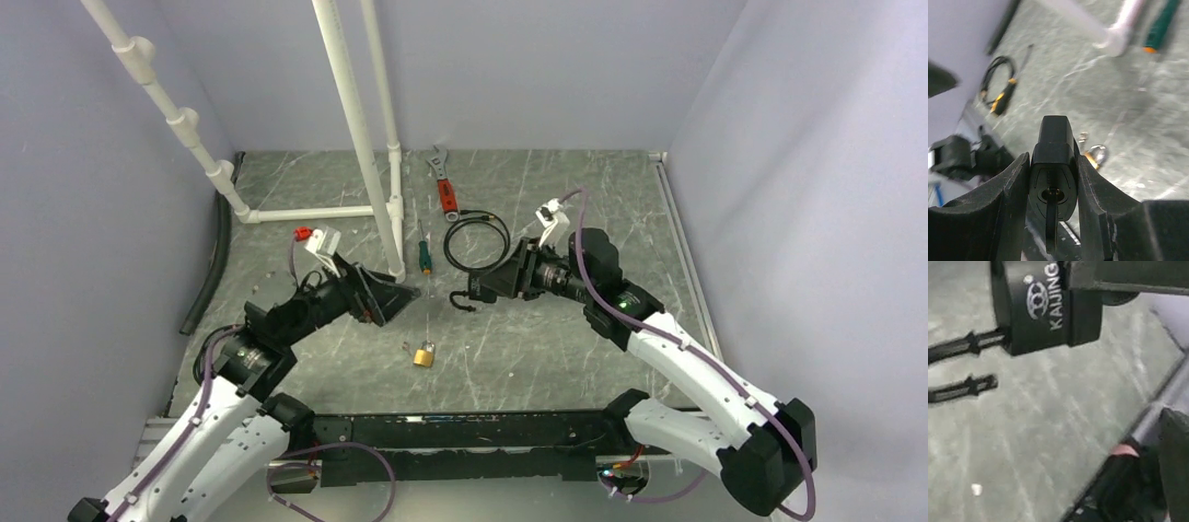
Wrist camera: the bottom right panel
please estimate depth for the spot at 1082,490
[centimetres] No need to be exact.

56

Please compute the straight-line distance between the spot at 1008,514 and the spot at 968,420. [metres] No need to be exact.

0.09

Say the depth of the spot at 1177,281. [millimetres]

275

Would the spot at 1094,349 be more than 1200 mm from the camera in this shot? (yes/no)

No

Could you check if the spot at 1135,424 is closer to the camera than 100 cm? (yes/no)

Yes

